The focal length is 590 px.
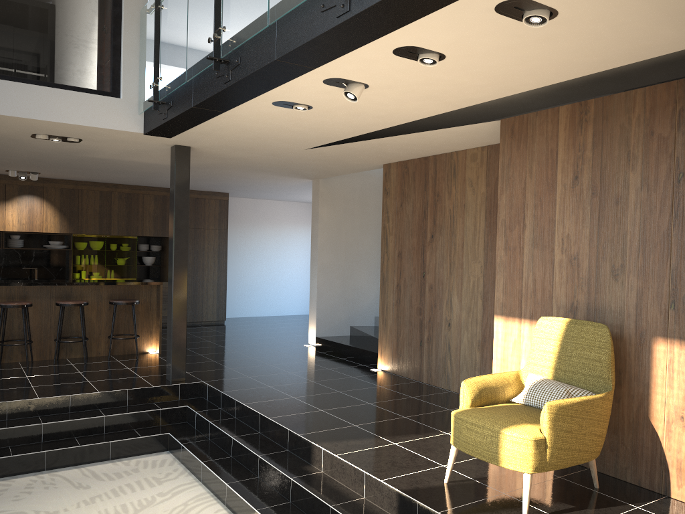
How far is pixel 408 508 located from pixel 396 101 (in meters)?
2.90

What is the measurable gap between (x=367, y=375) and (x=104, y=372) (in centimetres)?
321

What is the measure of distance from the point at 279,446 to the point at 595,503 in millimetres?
2598

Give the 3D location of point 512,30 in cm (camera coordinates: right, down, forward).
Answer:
(88, -121, 306)

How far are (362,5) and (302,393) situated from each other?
445 centimetres

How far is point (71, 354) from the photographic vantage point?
316 inches

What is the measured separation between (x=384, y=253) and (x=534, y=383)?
3.82 m

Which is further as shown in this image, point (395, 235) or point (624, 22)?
point (395, 235)

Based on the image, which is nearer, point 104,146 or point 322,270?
point 104,146

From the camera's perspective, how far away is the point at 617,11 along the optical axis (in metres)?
2.79

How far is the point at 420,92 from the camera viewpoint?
427 cm

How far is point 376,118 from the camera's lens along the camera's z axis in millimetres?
5150

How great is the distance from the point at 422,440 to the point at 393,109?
8.89 ft

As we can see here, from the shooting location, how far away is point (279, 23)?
11.7 feet

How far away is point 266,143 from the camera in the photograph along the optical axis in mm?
6482

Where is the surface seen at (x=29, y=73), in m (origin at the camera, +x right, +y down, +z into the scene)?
(-11.76, -7.17, 22.26)

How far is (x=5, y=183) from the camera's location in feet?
33.0

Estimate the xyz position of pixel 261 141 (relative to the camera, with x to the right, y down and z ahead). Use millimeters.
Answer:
(-873, -1327, 6371)

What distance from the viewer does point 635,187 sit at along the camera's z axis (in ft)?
13.3

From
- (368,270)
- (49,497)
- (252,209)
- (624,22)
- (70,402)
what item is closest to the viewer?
(624,22)

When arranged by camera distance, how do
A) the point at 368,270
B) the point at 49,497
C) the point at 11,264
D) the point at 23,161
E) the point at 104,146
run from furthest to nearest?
the point at 11,264
the point at 368,270
the point at 23,161
the point at 104,146
the point at 49,497

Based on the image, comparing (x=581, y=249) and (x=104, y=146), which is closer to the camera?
(x=581, y=249)

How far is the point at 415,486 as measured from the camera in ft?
12.8
